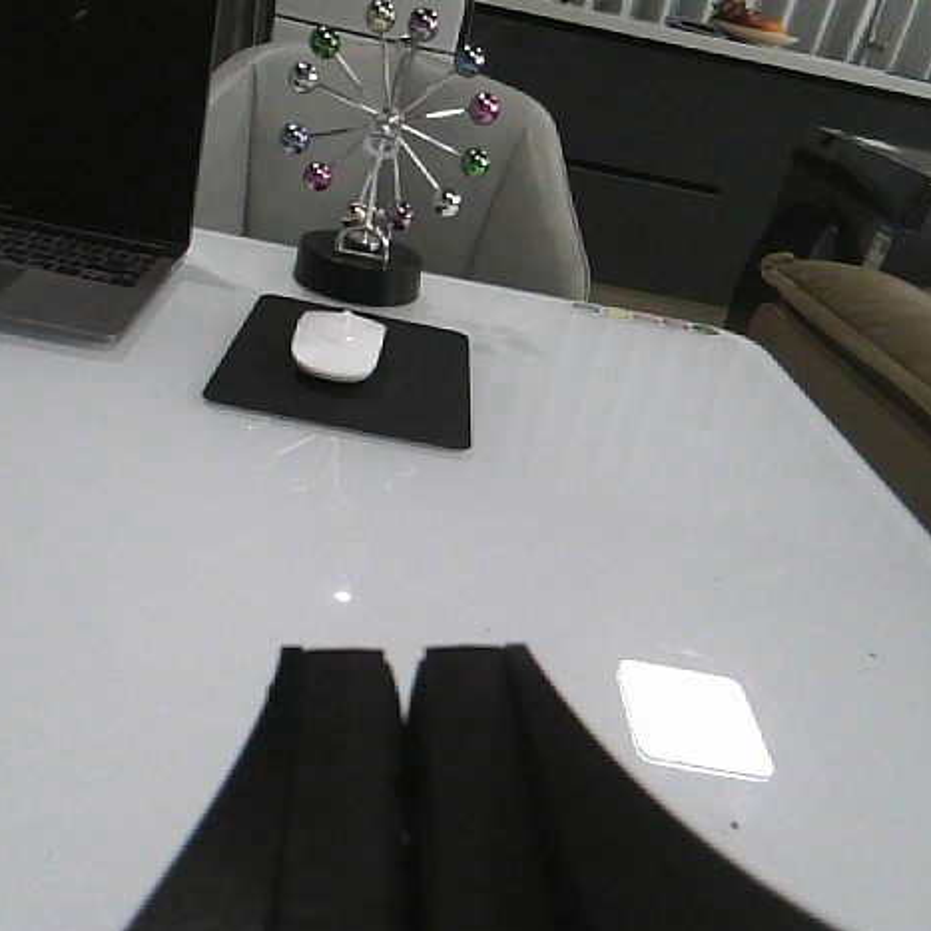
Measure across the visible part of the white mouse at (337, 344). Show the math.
Actual span ≈ 5.5 cm
Opposite edges: (296, 333), (376, 356)
Span in the image = √((376 − 296)² + (356 − 333)²) = 83 px
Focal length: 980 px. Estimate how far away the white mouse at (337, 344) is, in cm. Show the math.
Distance from the camera = focal length × actual span ÷ span in the image = 980 × 5.5 ÷ 83 = 64.9 cm
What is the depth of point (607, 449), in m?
0.62
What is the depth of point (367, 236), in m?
0.80
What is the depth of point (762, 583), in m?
0.52
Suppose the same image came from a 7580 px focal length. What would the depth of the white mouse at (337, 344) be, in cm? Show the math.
Distance from the camera = focal length × actual span ÷ span in the image = 7580 × 5.5 ÷ 83 = 502.3 cm
